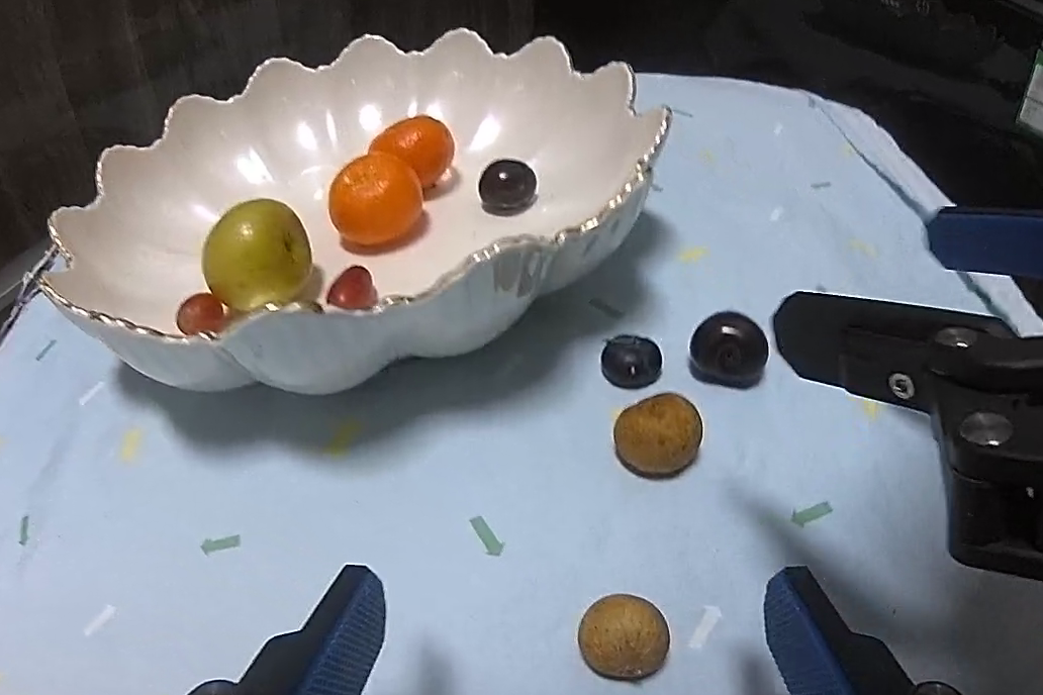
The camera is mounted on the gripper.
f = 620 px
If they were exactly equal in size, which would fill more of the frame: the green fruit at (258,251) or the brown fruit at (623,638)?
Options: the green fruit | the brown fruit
the brown fruit
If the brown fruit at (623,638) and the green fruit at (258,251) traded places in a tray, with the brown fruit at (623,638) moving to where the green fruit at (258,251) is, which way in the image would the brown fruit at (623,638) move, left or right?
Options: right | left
left
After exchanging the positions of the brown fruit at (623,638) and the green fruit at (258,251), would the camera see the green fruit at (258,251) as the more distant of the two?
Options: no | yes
no
